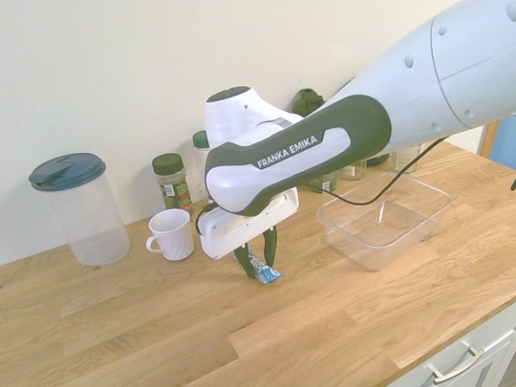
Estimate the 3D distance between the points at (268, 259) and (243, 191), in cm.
32.1
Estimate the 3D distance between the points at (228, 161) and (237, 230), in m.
0.213
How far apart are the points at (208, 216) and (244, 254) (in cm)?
11.3
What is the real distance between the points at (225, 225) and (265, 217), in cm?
8.1
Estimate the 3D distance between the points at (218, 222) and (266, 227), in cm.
10.8
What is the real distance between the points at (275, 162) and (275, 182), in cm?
2.4
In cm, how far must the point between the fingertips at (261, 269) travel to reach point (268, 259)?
2.6
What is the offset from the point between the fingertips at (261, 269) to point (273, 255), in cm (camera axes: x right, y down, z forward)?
2.5, -2.9, -0.9
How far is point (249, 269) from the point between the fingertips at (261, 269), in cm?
4.4
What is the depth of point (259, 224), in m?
0.663
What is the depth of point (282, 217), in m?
0.696
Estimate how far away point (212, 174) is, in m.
0.457
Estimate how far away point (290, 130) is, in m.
0.384
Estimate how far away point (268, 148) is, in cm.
40.2
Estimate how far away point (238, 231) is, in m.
0.637
